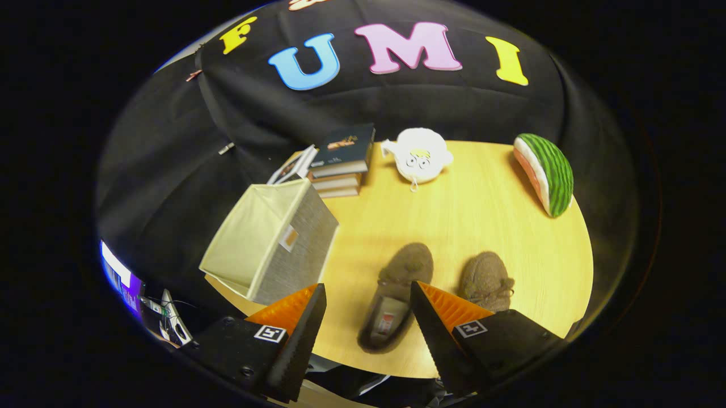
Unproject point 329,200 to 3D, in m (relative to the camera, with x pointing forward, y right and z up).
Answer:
(0.528, -0.112, 0.037)

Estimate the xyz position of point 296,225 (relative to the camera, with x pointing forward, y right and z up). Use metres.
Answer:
(0.299, -0.122, -0.028)

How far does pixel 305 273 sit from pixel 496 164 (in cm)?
61.6

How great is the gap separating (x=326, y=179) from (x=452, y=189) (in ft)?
1.07

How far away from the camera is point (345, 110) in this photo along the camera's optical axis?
27.26 inches

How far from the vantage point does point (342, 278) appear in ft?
1.15

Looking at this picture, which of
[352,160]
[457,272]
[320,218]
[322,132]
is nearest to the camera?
[457,272]

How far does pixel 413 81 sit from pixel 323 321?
34.49 inches

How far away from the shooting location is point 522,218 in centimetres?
31.8

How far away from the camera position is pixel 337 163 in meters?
0.44

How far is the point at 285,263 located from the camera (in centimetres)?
26.9

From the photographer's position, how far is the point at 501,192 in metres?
0.39

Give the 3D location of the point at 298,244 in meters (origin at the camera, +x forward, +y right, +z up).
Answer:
(0.304, -0.123, -0.066)

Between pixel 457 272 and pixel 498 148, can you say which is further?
pixel 498 148

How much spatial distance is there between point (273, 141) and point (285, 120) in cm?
17.0

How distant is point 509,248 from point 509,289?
0.14 metres

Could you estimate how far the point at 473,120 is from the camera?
58.8 centimetres

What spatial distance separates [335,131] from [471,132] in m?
0.56

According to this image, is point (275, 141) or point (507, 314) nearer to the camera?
point (507, 314)

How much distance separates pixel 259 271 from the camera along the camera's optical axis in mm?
215

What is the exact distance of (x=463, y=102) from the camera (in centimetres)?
54.0

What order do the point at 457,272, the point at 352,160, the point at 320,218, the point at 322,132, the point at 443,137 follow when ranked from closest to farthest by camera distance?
the point at 457,272, the point at 320,218, the point at 352,160, the point at 443,137, the point at 322,132

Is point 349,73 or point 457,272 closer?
point 457,272
